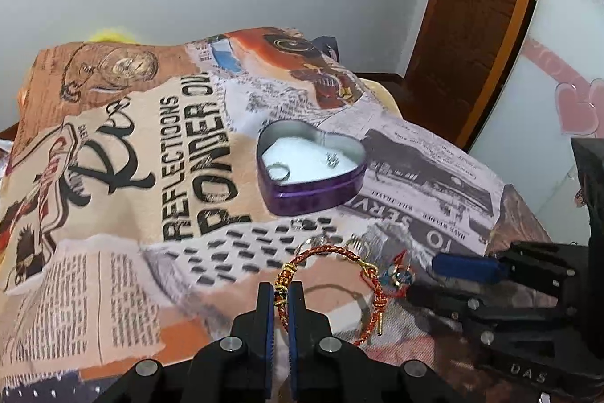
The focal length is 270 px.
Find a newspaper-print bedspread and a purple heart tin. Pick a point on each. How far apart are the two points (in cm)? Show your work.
Newspaper-print bedspread: pixel (139, 235), depth: about 18.5 cm
Purple heart tin: pixel (304, 197), depth: about 21.1 cm
Offset across the image: about 12.7 cm
Depth offset = 21.1 - 18.5 = 2.6 cm
Straight-line distance = sqrt(offset across the image^2 + depth offset^2) = sqrt(12.7^2 + 2.6^2) = 13.0 cm
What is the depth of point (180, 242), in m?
0.193
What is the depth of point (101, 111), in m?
0.351
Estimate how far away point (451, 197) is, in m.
0.239
